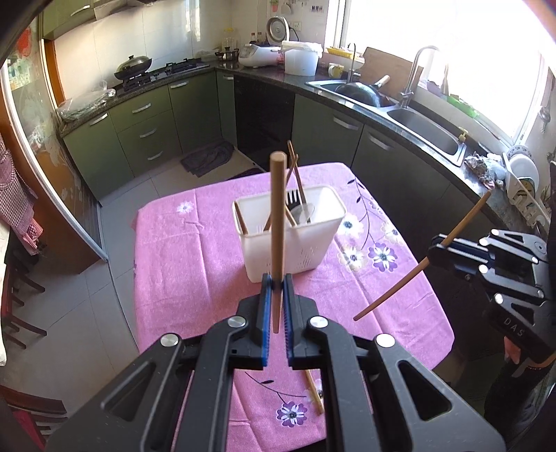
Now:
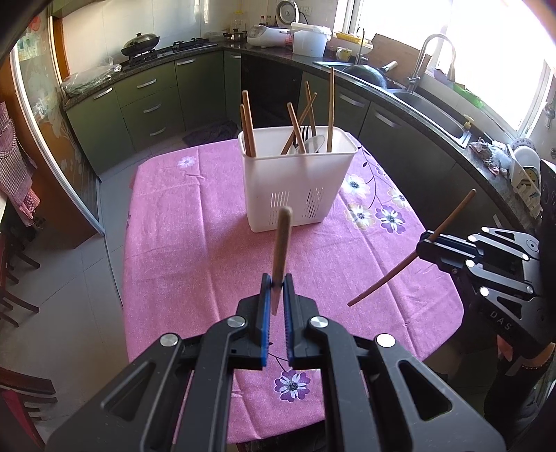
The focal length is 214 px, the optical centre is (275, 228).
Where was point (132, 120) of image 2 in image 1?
[129, 145]
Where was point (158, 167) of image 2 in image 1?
[158, 213]
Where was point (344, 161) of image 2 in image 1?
[334, 225]
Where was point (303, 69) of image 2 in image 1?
[296, 91]
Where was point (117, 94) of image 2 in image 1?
[112, 120]
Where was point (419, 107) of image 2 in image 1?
[413, 124]
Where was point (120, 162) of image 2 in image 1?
[119, 187]
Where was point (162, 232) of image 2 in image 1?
[168, 283]
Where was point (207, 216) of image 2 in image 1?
[209, 267]
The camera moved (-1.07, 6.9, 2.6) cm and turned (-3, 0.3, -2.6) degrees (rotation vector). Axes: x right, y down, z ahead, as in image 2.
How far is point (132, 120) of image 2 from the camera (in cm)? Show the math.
Same point in image 1: (129, 145)
Lens distortion: too large to triangulate
Depth by eye ≈ 120.4 cm
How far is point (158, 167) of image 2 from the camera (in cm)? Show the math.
Same point in image 1: (158, 213)
Lens distortion: too large to triangulate
Depth by eye ≈ 43.5 cm
